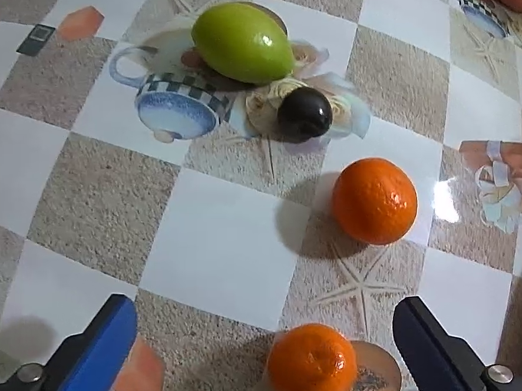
To start with the leftmost of the two items in the image, which should the arm pick up, the green fruit at pixel (238, 39) or the orange at pixel (372, 195)?
(A) the orange
(B) the green fruit
B
If the arm must stay on the far side of the green fruit at pixel (238, 39) from the orange at pixel (372, 195), which side of the green fruit at pixel (238, 39) should it be on, left or right?
(A) left
(B) right
A
